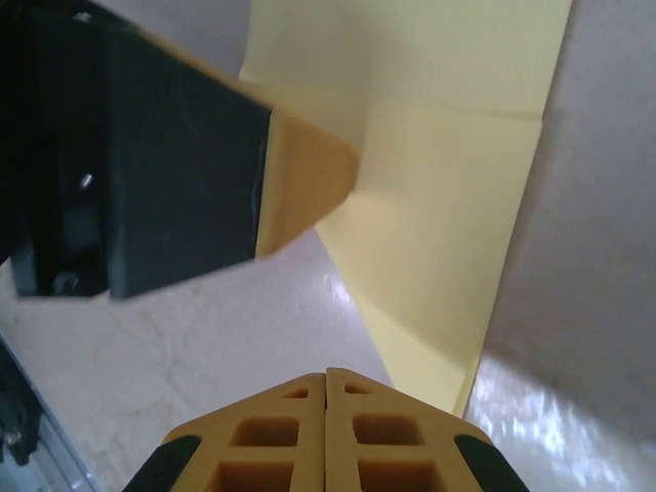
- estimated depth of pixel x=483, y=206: 10.3 centimetres.
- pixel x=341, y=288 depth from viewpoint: 13.2 centimetres.
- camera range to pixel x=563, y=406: 9.9 centimetres.
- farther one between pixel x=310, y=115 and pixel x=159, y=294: Pixel x=159, y=294.
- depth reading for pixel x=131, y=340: 21.6 centimetres.
